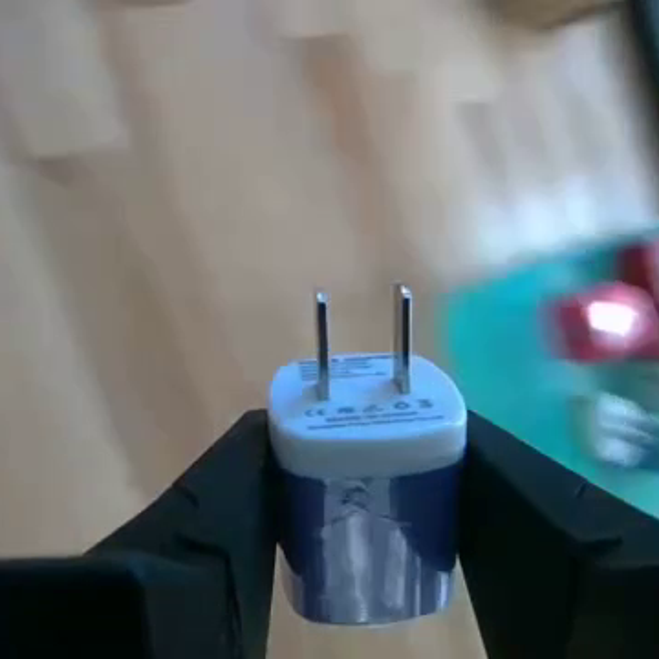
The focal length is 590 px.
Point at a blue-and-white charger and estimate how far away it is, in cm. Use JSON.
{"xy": [367, 480], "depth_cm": 8.2}
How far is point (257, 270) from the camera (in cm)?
24.0
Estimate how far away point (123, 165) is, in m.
0.215
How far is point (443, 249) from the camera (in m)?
0.294
